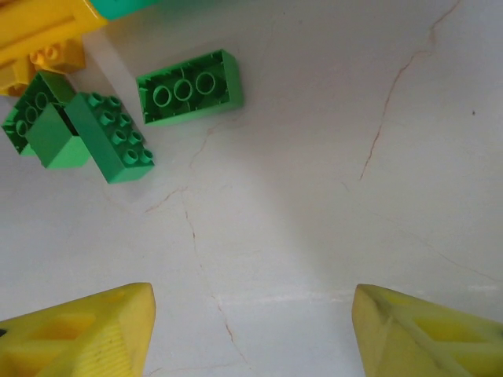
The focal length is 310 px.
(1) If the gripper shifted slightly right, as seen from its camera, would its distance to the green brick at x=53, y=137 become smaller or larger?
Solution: Larger.
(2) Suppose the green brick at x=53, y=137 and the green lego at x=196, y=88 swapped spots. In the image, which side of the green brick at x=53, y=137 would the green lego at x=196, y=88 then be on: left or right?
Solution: Left.
